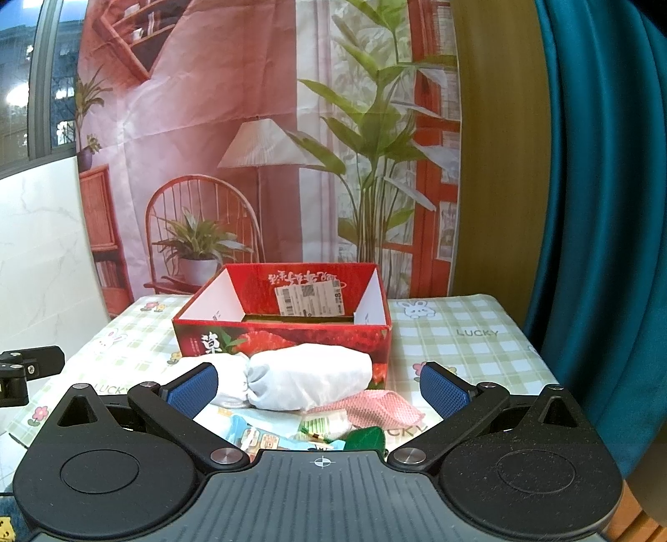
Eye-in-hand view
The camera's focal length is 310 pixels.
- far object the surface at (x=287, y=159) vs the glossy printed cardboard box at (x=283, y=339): The surface at (x=287, y=159).
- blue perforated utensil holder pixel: Not visible.
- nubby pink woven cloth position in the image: (x=385, y=409)
